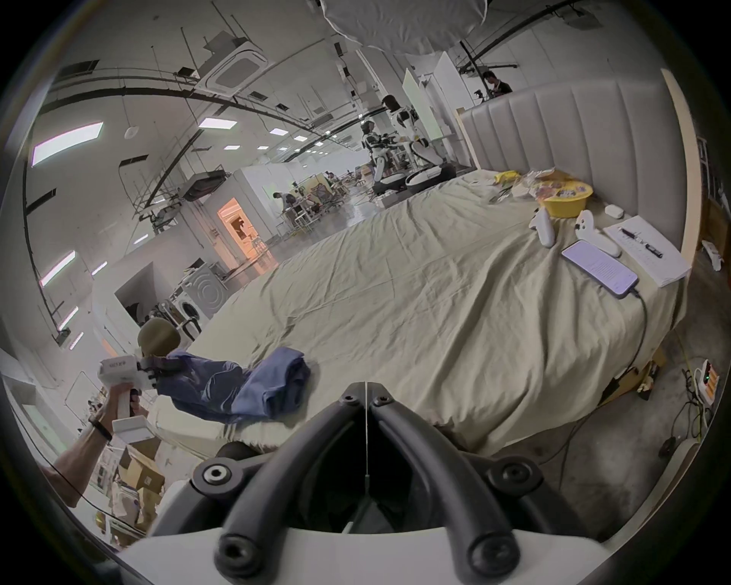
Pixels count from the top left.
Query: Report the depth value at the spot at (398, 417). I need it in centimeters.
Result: Around 7.5 centimeters.
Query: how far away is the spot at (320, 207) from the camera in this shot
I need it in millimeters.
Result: Somewhere near 6188 millimeters.
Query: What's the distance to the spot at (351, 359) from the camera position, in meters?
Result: Its depth is about 0.380 meters.
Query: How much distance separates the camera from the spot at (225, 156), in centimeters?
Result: Its depth is about 551.3 centimeters.
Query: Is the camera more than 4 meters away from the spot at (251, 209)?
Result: Yes.
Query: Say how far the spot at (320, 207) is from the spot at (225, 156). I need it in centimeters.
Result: The distance is about 417.9 centimeters.
